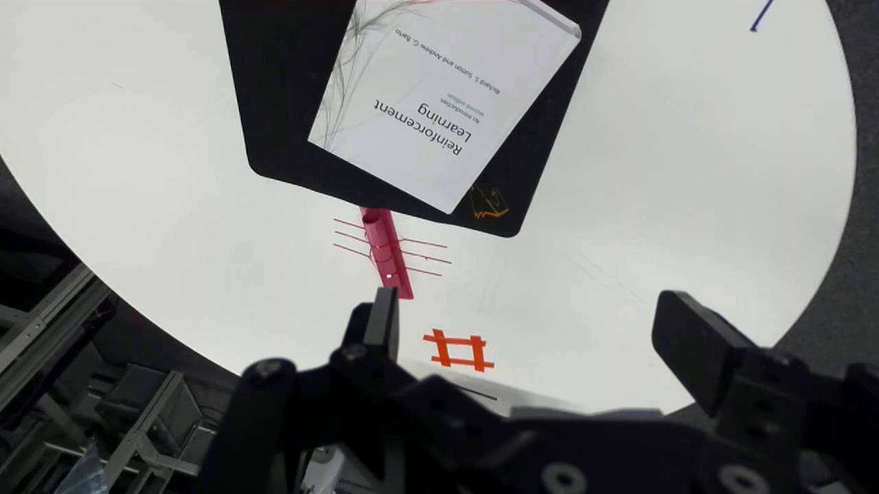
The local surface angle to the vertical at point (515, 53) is 89°.
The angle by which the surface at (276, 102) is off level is 1°.
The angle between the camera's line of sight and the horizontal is 43°.
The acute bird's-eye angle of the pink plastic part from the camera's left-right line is 79°.
